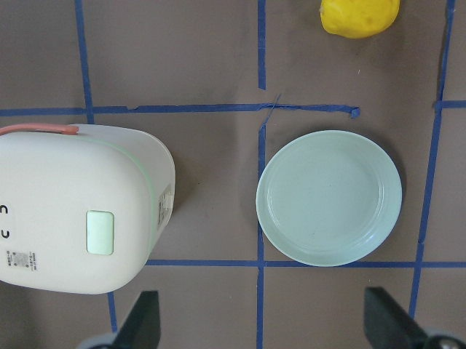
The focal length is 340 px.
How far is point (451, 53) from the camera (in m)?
0.436
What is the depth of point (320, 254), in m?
0.501
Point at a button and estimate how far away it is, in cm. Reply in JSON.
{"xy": [99, 222], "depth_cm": 31.8}
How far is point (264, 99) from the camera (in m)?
0.463
